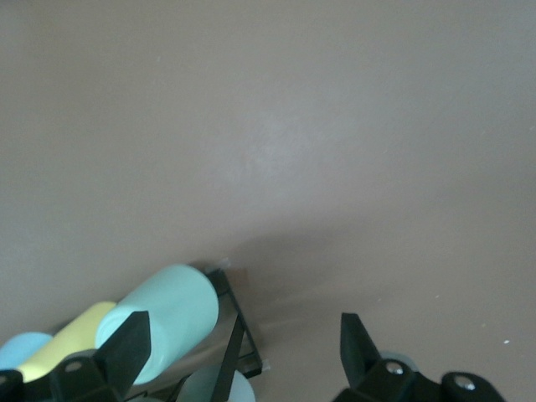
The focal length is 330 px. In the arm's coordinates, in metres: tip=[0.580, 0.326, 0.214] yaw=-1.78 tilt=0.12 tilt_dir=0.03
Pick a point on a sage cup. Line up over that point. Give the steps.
Sage cup: pixel (167, 322)
Going straight down, the gripper lands at: (264, 252)
Gap right in the picture ≈ -0.067 m
Gap up in the picture ≈ -0.030 m
Picture right, in the arm's axes = (cos(yaw), sin(yaw)) = (cos(-1.78), sin(-1.78)) = (-0.208, -0.978)
Picture up, in the arm's axes = (-sin(yaw), cos(yaw)) = (0.978, -0.208)
Move = gap right × picture right + gap up × picture up = -0.067 × (-0.208, -0.978) + (-0.030) × (0.978, -0.208) = (-0.015, 0.072) m
New position = tip + move = (0.580, 0.326) + (-0.015, 0.072) = (0.565, 0.398) m
Length of the move = √((-0.015)² + 0.072²) = 0.074 m
Lined up before moving (within 0.02 m)? 0.074 ≥ 0.02, so no
